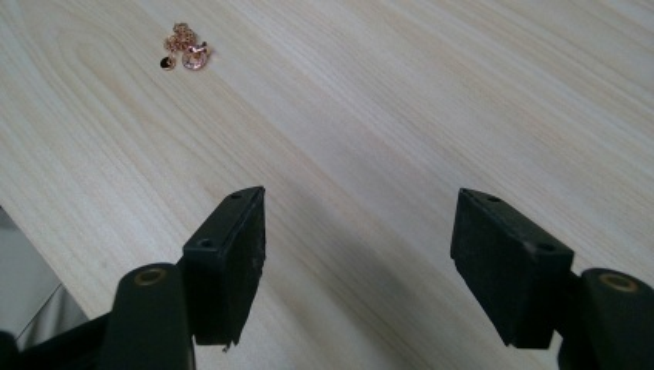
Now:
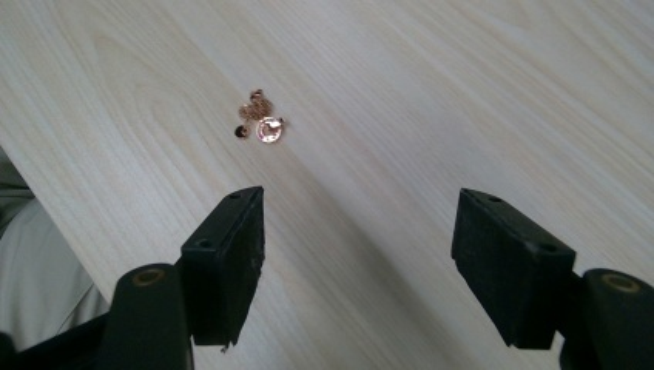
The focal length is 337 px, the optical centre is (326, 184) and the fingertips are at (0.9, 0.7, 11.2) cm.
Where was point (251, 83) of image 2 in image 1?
[175, 18]
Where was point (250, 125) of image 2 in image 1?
[175, 55]
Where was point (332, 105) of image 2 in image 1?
[256, 29]
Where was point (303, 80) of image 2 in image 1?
[226, 10]
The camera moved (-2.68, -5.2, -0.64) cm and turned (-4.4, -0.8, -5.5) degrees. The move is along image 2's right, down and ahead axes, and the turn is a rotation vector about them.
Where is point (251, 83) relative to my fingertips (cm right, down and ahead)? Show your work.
In image 1: (175, 18)
Lens distortion: small
With the camera's turn undone = (175, 18) rotated by (4.4, 0.8, 5.5) degrees = (193, -29)
Disparity in y = -29 - 83 = -112 px
Pixels from centre = -29 - 184 = -213 px
Depth = (focal length × move down - pixels from centre × move ahead) / disparity = (337 × (-5.2) - (-213) × (-0.64)) / (-112) = (-1752.4 - 136.32) / (-112) = -1888.72 / (-112) = 16.9 cm
Right of the camera = (x - centre x) × depth / focal length = (251 - 326) × 16.9 / 337 = -3.8 cm
Down from the camera = (y - centre y) × depth / focal length = (83 - 184) × 16.9 / 337 = -5.1 cm
Offset = (right, down, depth) - fingertips = (-3.8, -5.1, 16.9) - (0.9, 0.7, 11.2) = (-4.7, -5.8, 5.7) cm
Between the fingers? no
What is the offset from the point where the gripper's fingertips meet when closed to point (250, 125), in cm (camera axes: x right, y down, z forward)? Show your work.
In image 1: (175, 55)
Lens distortion: small
With the camera's turn undone = (175, 55) rotated by (4.4, 0.8, 5.5) degrees = (190, 11)
Disparity in y = 11 - 125 = -114 px
Pixels from centre = 11 - 184 = -173 px
Depth = (focal length × move down - pixels from centre × move ahead) / disparity = (337 × (-5.2) - (-173) × (-0.64)) / (-114) = (-1752.4 - 110.72) / (-114) = -1863.12 / (-114) = 16.3 cm
Right of the camera = (x - centre x) × depth / focal length = (250 - 326) × 16.3 / 337 = -3.7 cm
Down from the camera = (y - centre y) × depth / focal length = (125 - 184) × 16.3 / 337 = -2.9 cm
Offset = (right, down, depth) - fingertips = (-3.7, -2.9, 16.3) - (0.9, 0.7, 11.2) = (-4.6, -3.6, 5.1) cm
Between the fingers? no
